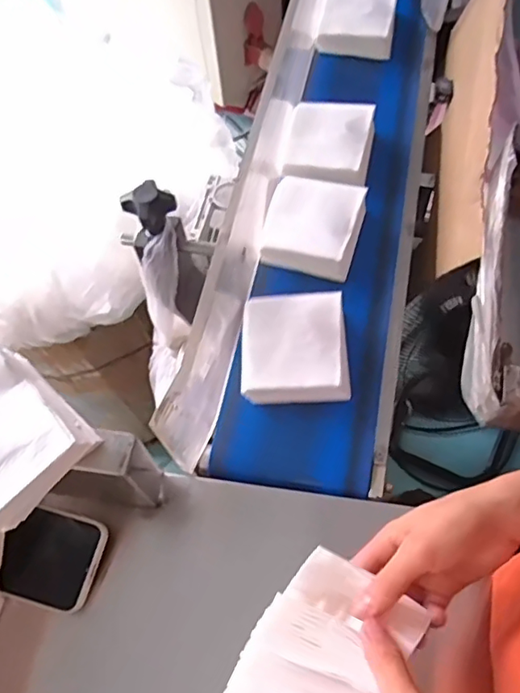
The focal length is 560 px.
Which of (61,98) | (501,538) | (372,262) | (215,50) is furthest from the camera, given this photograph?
(215,50)

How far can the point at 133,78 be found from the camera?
986 millimetres

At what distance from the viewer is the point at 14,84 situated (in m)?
1.070

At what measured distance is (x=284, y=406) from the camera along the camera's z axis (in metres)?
0.524

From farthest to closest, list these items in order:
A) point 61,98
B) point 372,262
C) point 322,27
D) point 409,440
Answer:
point 409,440 → point 61,98 → point 322,27 → point 372,262

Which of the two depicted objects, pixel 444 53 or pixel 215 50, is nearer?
pixel 444 53

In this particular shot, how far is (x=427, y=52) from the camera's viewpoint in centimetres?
77.8

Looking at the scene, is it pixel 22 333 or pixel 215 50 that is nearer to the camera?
pixel 22 333

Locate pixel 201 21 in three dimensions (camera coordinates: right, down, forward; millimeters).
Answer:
(-161, -929, 1767)

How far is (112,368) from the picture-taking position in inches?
40.38

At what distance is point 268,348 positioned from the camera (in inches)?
20.17

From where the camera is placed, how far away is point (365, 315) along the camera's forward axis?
561 millimetres

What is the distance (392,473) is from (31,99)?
1075mm

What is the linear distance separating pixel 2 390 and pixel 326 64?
593 mm

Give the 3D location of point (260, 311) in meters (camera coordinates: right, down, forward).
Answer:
(0.001, -0.031, 0.530)

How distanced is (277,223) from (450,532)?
1.190 ft

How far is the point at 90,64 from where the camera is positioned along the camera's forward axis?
3.504 feet

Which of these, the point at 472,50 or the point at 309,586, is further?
the point at 472,50

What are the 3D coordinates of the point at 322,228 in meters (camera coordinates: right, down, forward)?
(0.065, -0.117, 0.580)

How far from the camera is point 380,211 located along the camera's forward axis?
0.623 metres

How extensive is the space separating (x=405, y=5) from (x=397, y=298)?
0.481 m

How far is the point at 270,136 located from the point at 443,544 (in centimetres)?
51.8

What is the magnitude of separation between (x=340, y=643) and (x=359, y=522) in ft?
0.451
